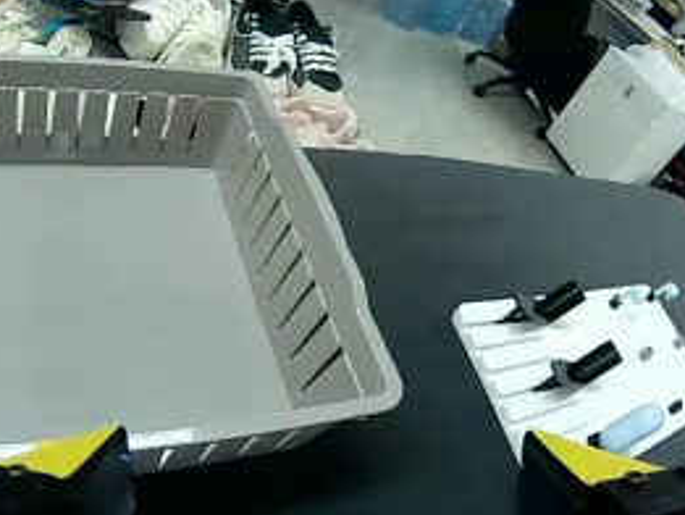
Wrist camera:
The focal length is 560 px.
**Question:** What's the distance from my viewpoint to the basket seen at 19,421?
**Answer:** about 0.232 m

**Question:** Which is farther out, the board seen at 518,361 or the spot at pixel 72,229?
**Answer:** the board seen at 518,361

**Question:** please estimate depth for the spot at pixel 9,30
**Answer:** about 0.677 m

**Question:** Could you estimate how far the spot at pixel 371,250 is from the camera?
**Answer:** about 0.415 m

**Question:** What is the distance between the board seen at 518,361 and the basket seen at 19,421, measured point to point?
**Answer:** about 0.328 m

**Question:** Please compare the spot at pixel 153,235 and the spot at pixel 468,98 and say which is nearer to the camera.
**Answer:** the spot at pixel 153,235

